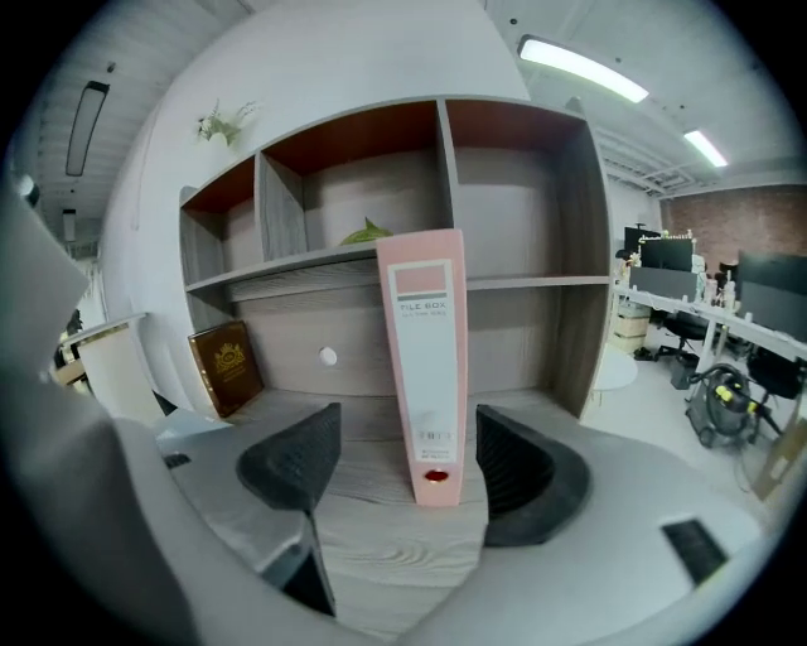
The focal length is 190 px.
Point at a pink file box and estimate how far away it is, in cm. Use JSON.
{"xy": [430, 365], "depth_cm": 13.6}
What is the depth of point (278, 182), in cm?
26.9
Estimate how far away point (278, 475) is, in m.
0.041
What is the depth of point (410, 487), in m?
0.222
